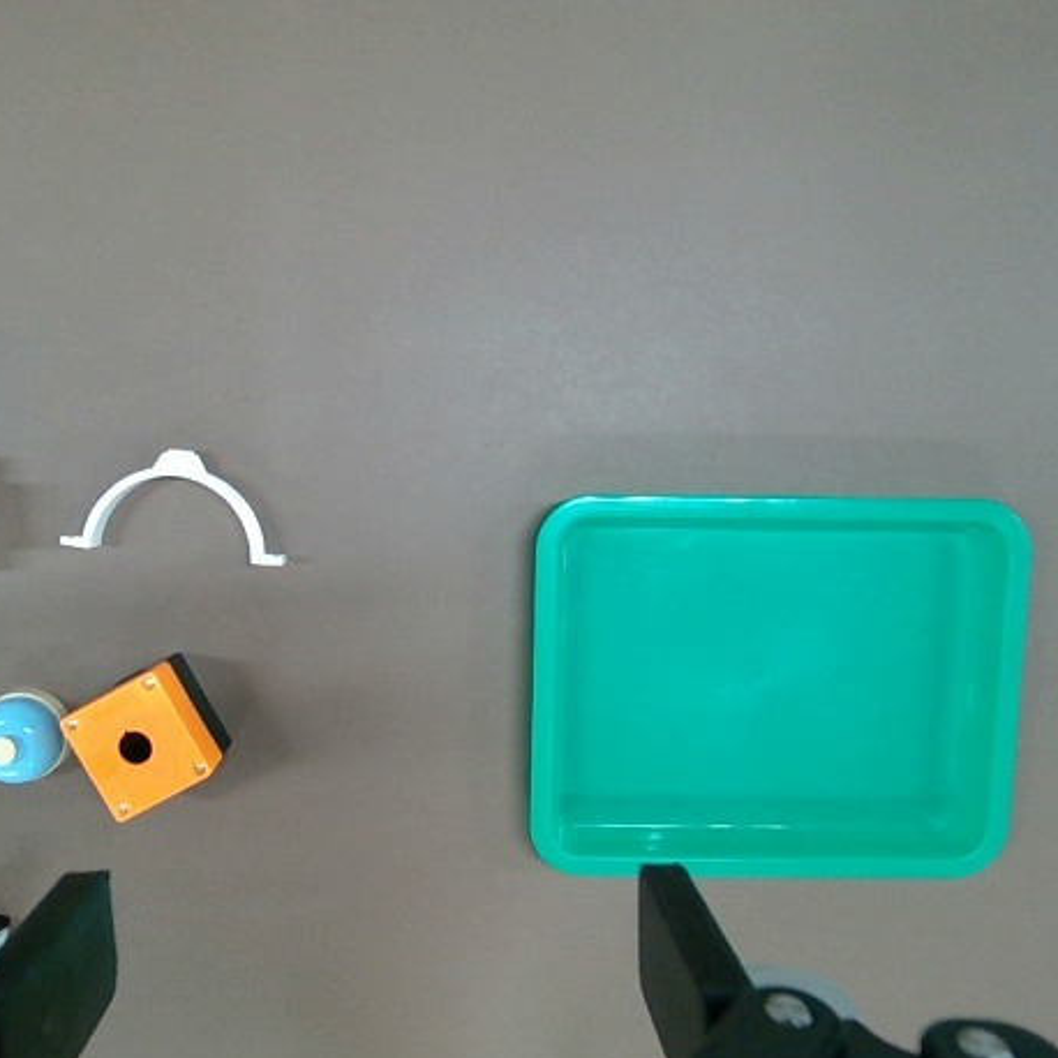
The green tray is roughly 32.6 centimeters across.
